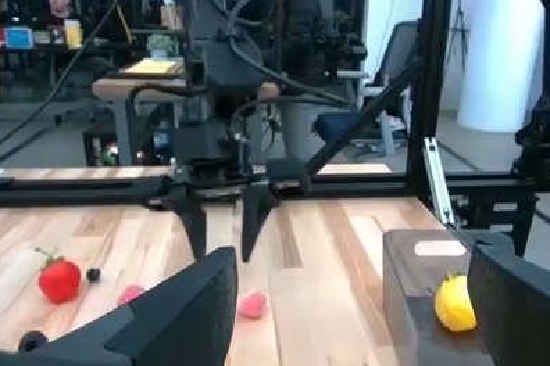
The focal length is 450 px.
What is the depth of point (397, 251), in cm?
49.0
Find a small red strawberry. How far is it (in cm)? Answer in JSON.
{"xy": [61, 273], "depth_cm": 47.9}
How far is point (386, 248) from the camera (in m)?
0.45
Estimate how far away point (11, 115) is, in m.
3.96
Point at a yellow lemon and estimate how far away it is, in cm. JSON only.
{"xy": [453, 308], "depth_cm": 43.3}
